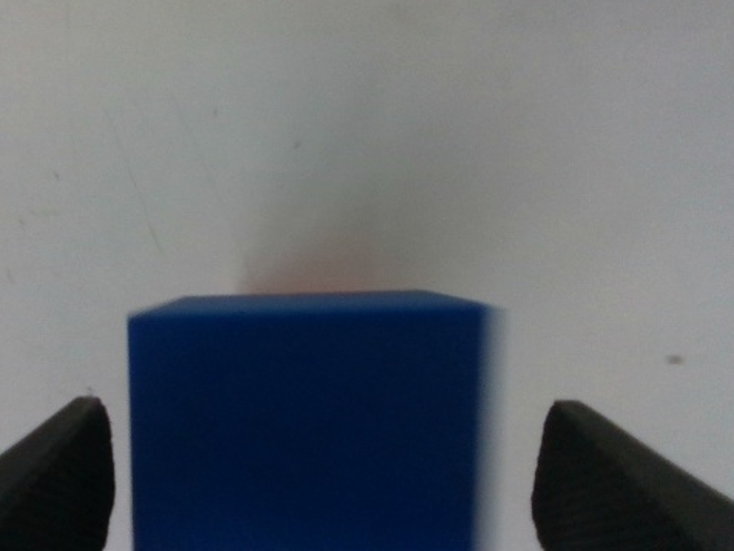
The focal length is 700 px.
Q: find the forward offset of the blue cube at (310, 420) from the fingertips along the approach axis
(in inches) A rough figure will do.
A: 1
